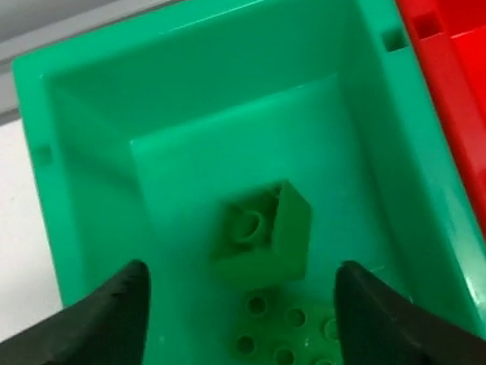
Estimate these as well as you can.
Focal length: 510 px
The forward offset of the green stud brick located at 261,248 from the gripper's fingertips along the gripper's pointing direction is 28 millimetres.
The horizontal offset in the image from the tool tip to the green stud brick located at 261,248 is 7 millimetres to the right.
